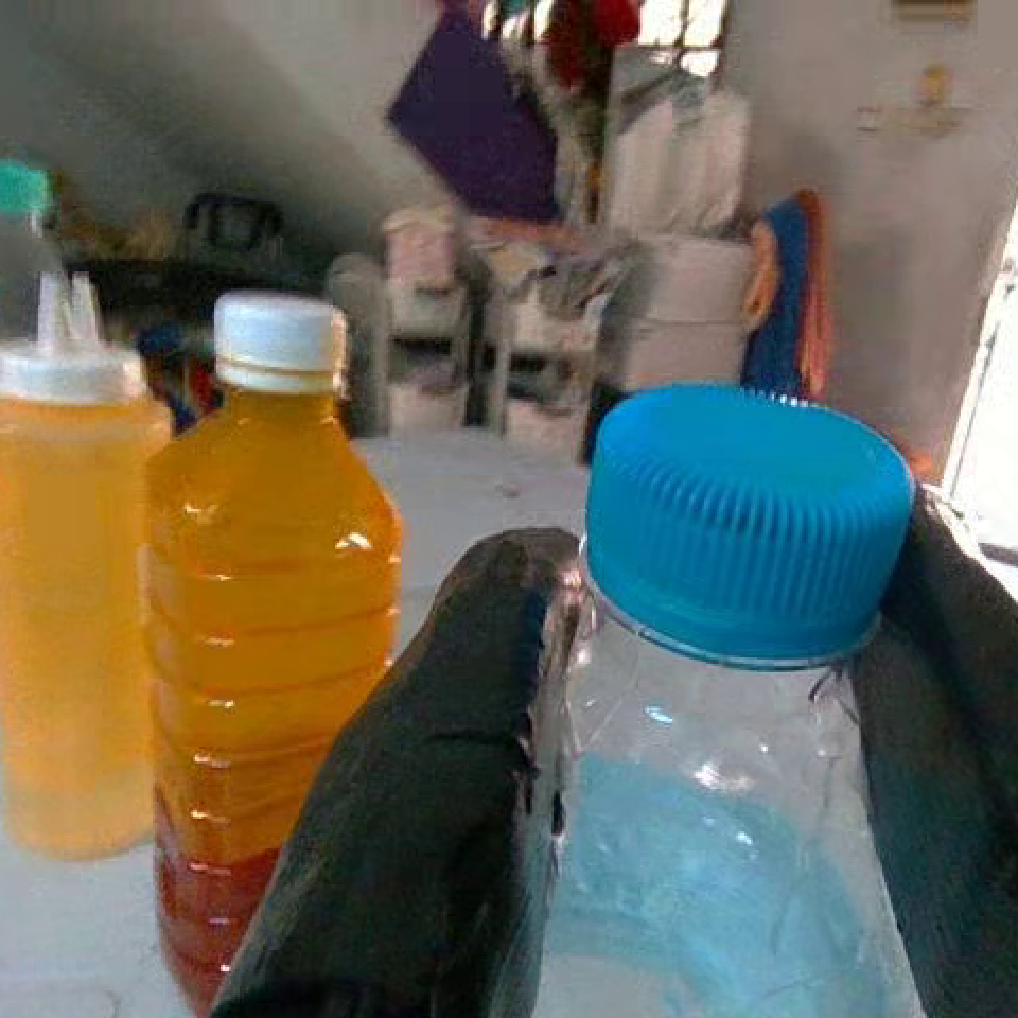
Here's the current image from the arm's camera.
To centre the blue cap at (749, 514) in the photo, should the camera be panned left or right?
right
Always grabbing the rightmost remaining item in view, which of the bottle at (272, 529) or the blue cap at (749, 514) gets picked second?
the bottle
